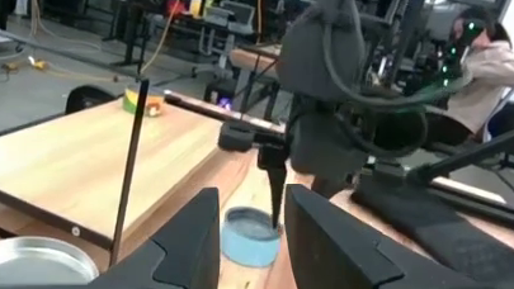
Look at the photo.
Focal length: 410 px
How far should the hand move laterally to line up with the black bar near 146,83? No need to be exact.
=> Laterally, the black bar near 146,83 lies away from the gripper tips by 6 cm to the left.
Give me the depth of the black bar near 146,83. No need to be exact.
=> As far as I can tell, the black bar near 146,83 is 29 cm from the camera.
